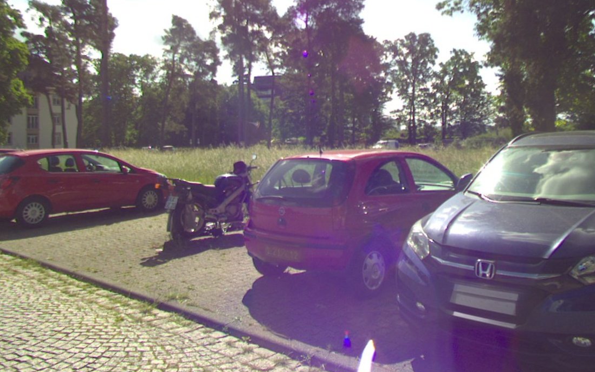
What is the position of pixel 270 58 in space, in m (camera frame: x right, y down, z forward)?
(-3.15, -14.60, 62.93)

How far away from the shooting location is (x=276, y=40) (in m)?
60.7

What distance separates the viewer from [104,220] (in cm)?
1249

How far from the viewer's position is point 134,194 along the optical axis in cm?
1206

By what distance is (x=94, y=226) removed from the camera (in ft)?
37.4

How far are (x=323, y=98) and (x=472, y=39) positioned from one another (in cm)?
3138

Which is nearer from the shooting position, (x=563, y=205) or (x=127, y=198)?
(x=563, y=205)

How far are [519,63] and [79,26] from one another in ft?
147

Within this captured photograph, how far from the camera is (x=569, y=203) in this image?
12.7ft

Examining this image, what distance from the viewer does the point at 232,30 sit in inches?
2261

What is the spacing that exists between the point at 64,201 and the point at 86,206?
474 millimetres

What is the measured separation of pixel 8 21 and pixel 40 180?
2358 inches

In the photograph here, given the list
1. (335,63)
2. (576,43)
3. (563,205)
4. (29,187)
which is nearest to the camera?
(563,205)

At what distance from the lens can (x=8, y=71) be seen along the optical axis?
58918 millimetres

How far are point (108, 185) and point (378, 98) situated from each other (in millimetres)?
49417

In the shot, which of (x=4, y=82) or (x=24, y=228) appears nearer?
(x=24, y=228)

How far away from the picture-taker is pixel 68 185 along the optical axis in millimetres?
11010

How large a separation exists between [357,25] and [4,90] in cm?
3852

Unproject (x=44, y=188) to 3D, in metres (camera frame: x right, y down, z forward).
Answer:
(-4.87, 0.04, 10.65)

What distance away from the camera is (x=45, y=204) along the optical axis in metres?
10.8

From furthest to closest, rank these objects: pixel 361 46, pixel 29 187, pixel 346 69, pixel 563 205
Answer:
pixel 346 69 > pixel 361 46 > pixel 29 187 > pixel 563 205

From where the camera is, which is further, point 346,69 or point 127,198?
point 346,69

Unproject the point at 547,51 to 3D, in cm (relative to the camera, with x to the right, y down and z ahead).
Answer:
(1003, -522, 2097)
